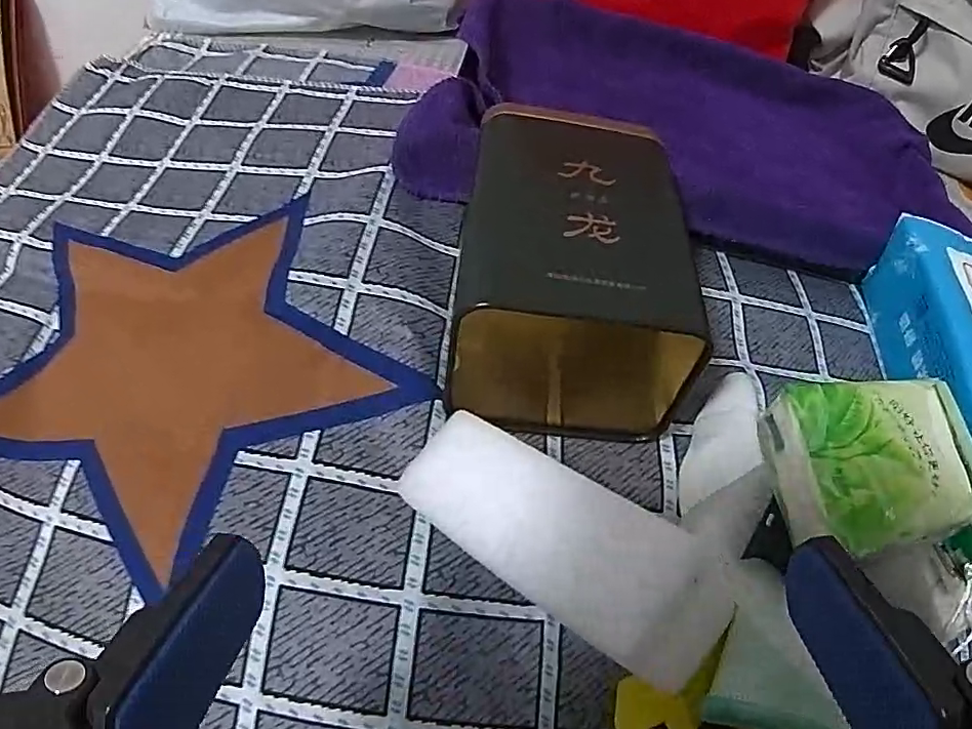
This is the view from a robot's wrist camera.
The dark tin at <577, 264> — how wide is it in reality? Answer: About 7.7 centimeters.
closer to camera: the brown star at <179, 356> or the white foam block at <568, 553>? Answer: The white foam block.
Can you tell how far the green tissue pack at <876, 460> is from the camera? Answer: About 15.6 centimeters.
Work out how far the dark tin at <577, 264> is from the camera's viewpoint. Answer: About 19.1 centimeters.
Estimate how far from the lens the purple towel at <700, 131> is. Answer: About 38.1 centimeters.
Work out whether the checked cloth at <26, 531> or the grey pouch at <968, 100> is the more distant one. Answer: The grey pouch.
